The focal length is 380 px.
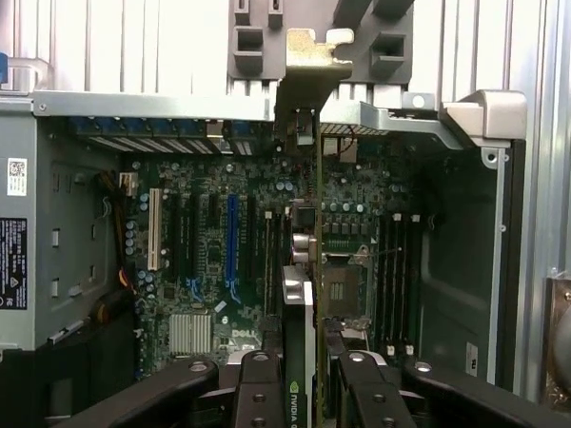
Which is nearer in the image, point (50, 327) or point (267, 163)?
point (50, 327)

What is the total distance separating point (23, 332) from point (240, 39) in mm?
321

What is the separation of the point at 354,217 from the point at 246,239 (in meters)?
0.118

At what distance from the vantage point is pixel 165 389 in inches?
3.50

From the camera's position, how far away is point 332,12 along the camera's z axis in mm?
418

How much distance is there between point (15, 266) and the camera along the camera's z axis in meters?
0.253

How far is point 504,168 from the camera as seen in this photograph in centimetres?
26.4

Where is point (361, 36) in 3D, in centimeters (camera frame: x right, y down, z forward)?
(8.5, -20.0, 42.1)

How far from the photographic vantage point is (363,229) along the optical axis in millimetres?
405

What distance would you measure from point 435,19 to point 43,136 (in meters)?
0.420

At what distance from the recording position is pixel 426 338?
394mm

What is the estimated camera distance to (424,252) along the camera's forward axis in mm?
410

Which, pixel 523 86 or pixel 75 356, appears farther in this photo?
pixel 523 86

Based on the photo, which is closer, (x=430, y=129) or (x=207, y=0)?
(x=430, y=129)

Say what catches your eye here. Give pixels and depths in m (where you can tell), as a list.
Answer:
- card (298, 362)
- CPU socket (342, 285): 0.407 m

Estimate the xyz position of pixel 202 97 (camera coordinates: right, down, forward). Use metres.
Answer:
(-0.056, -0.079, 0.252)

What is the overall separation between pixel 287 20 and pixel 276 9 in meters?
0.026

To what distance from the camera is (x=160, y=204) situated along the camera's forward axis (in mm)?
390
